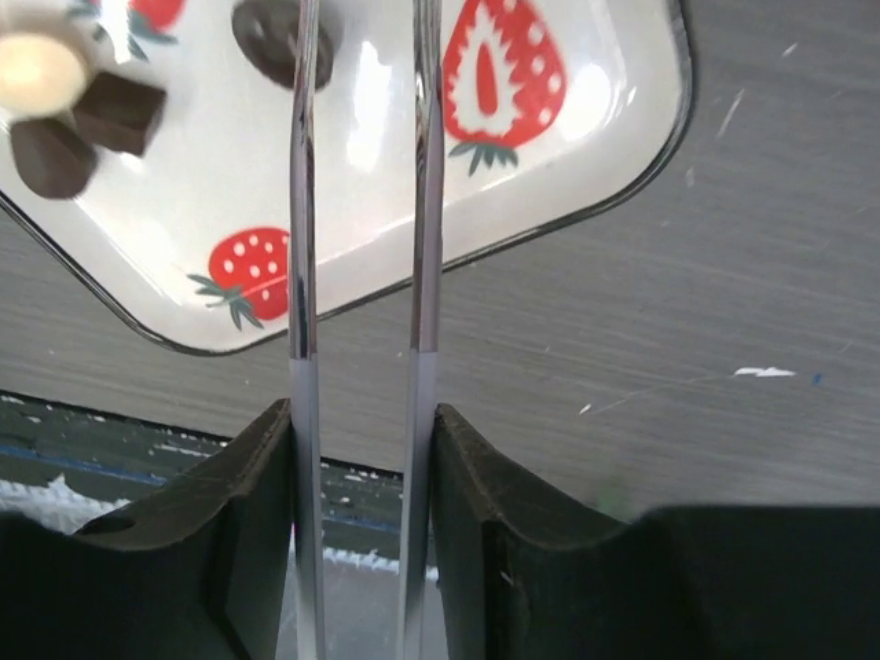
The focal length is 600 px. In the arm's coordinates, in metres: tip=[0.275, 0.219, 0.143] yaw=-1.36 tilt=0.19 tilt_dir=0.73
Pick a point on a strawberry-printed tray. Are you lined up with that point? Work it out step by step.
Strawberry-printed tray: at (567, 69)
Spot straight below the gripper: (393, 181)
Error right in the picture ≈ 0.060 m
Error up in the picture ≈ 0.047 m
Picture right, in the arm's axes = (cos(yaw), sin(yaw)) = (cos(-1.36), sin(-1.36)) = (0.209, -0.978)
Picture up, in the arm's axes = (-sin(yaw), cos(yaw)) = (0.978, 0.209)
Move = error right · picture right + error up · picture up = 0.060 · (0.209, -0.978) + 0.047 · (0.978, 0.209) = (0.059, -0.049) m
New position = tip + move = (0.275, 0.219) + (0.059, -0.049) = (0.334, 0.170) m
Length of the move = √(0.059² + (-0.049)²) = 0.077 m
Lined up (within 0.02 m)? 0.077 ≥ 0.02, so no
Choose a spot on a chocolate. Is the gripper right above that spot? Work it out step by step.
Chocolate: at (118, 109)
Spot straight below the gripper: (393, 181)
Error right in the picture ≈ -0.100 m
Error up in the picture ≈ 0.034 m
Picture right, in the arm's axes = (cos(yaw), sin(yaw)) = (cos(-1.36), sin(-1.36)) = (0.209, -0.978)
Picture up, in the arm's axes = (-sin(yaw), cos(yaw)) = (0.978, 0.209)
Move = error right · picture right + error up · picture up = -0.100 · (0.209, -0.978) + 0.034 · (0.978, 0.209) = (0.012, 0.105) m
New position = tip + move = (0.275, 0.219) + (0.012, 0.105) = (0.287, 0.324) m
Length of the move = √(0.012² + 0.105²) = 0.106 m
Lined up (within 0.02 m)? 0.106 ≥ 0.02, so no
